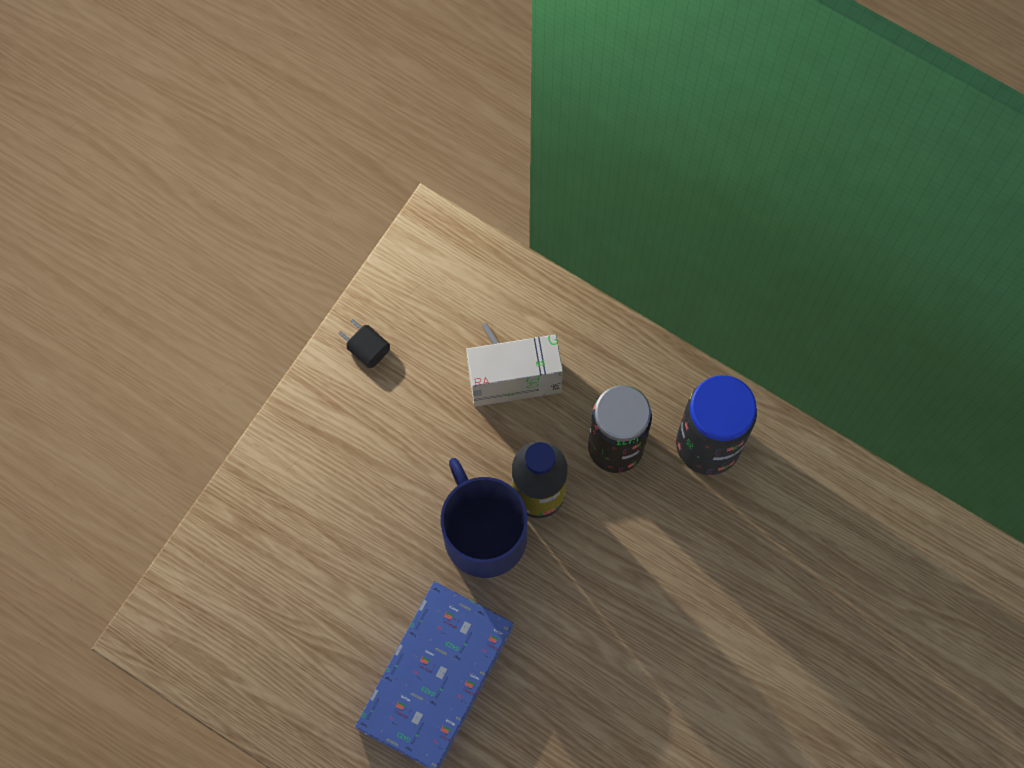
For a 0.14 metres opening, is the box at (515, 370) narrow enough? Answer yes or no.
Answer:
yes
How far is the bottle at (540, 478) from me, looking through this camera? Give it in m. A rough figure will do.
Answer:
1.8 metres
How far is the bottle at (540, 478) from the jar at (619, 429)? Give it in m. A rough figure will do.
Answer:
0.1 metres
